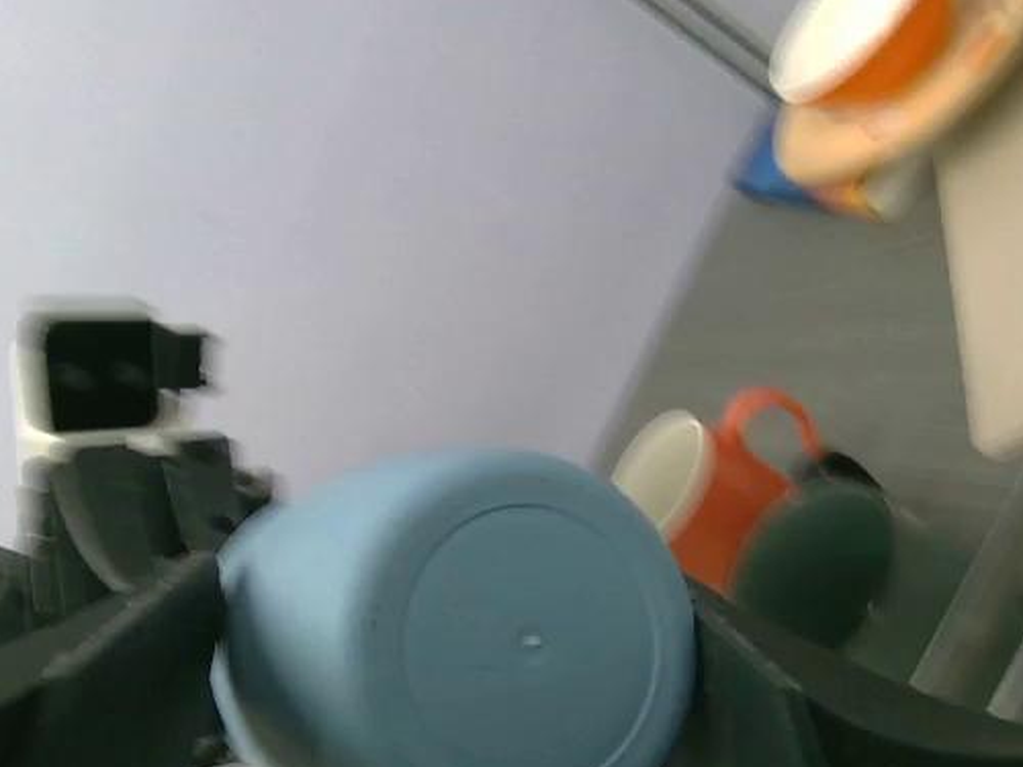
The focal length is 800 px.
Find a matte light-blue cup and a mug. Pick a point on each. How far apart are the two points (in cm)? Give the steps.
Matte light-blue cup: at (457, 657), depth ≈ 9.6 cm
Mug: at (839, 567), depth ≈ 35.8 cm
Offset in the image plane ≈ 17.7 cm
Depth offset = 35.8 − 9.6 = 26.2 cm
Distance = √(offset in the image plane² + depth offset²) = √(17.7² + 26.2²) = 31.6 cm
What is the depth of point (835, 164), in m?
0.525
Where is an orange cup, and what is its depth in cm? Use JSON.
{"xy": [698, 483], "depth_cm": 40.1}
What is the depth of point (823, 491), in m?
0.345
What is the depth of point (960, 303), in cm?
43.3
